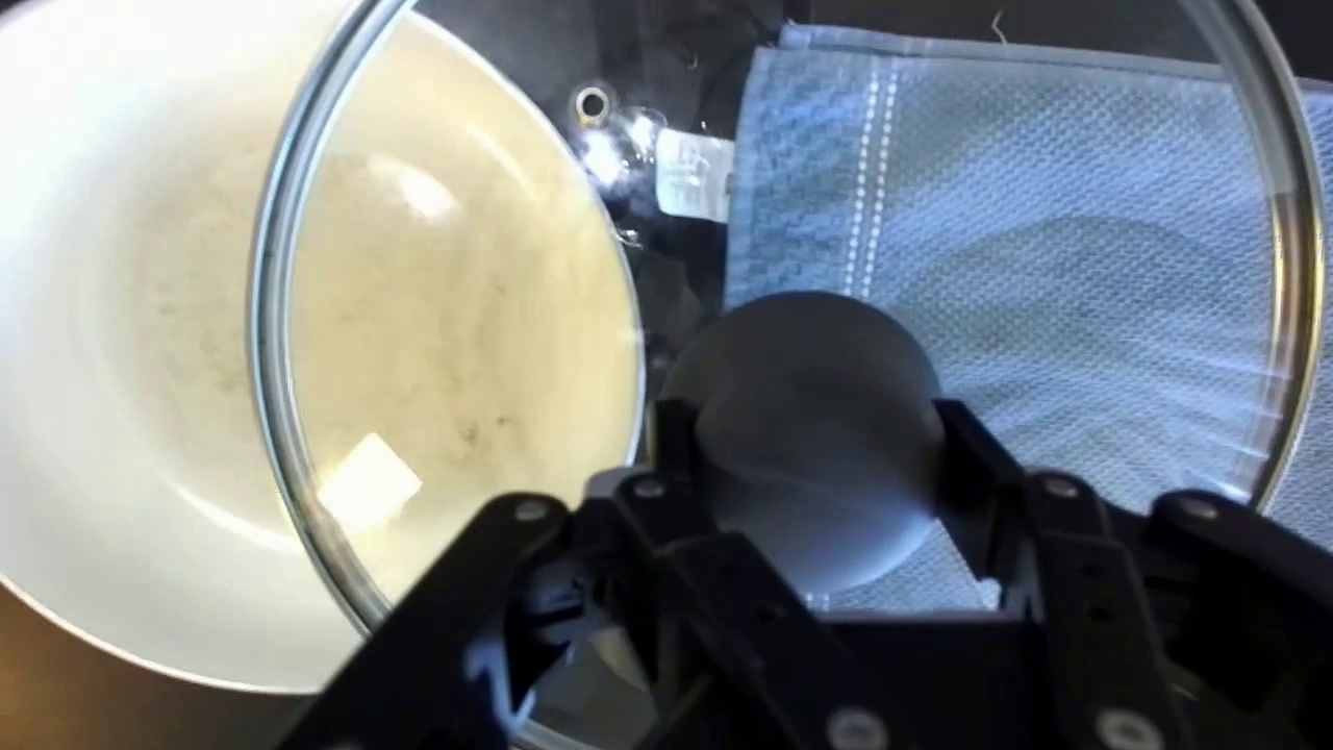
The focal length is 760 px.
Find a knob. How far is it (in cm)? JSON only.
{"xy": [807, 349], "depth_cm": 15.4}
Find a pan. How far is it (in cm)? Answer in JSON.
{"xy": [134, 313], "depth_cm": 32.5}
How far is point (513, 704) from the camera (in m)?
0.104
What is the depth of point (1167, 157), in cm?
34.0
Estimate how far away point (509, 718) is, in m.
0.099
